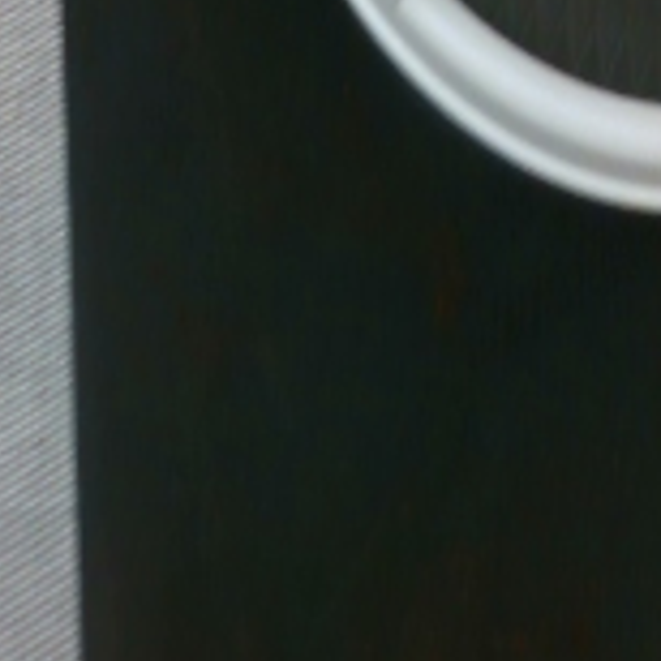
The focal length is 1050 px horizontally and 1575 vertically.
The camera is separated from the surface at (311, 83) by 35.6 cm.
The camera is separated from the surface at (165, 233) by 34.8 cm.
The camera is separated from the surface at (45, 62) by 35.9 cm.
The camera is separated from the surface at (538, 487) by 33.5 cm.
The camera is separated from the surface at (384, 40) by 34.6 cm.
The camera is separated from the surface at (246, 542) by 33.2 cm.
